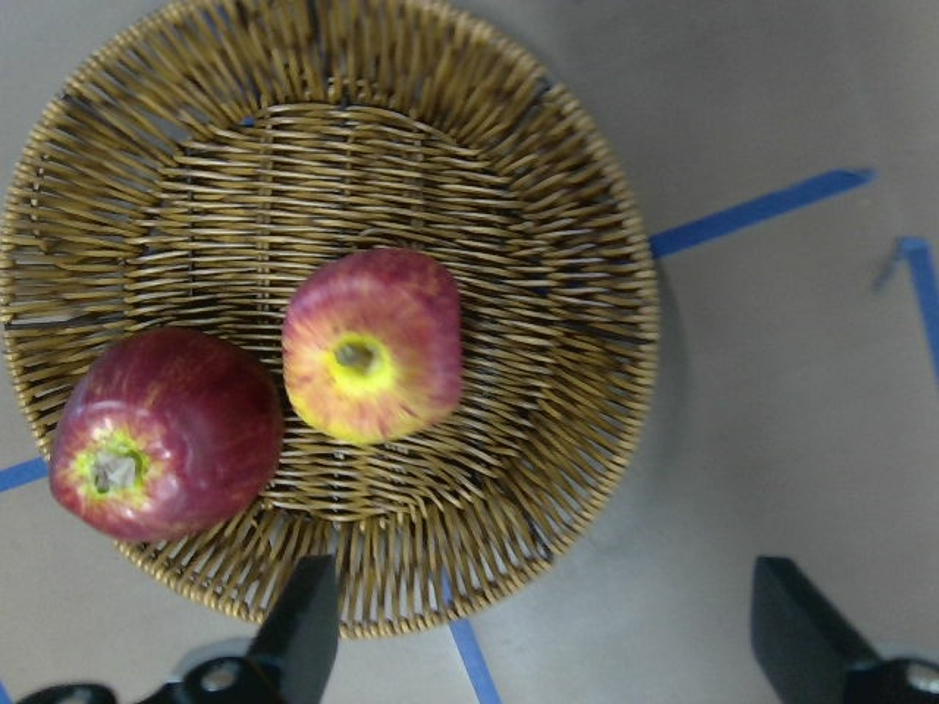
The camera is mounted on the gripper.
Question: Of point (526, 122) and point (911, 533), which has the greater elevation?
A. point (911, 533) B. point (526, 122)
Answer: B

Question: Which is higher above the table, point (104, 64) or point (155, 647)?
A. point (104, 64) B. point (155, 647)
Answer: A

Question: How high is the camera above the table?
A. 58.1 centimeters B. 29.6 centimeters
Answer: B

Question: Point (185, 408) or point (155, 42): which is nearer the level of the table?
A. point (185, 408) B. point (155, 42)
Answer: B

